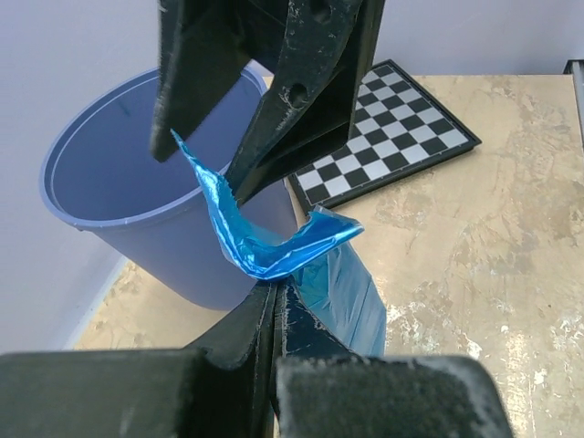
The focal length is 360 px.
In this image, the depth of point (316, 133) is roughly 17.0 cm.
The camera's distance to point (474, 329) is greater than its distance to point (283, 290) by 31.8 cm.
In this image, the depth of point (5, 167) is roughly 47.4 cm.
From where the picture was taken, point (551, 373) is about 39.6 cm away.
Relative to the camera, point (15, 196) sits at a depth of 48.7 cm.
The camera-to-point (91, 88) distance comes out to 57.4 cm.
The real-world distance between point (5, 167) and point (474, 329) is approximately 65.0 cm.
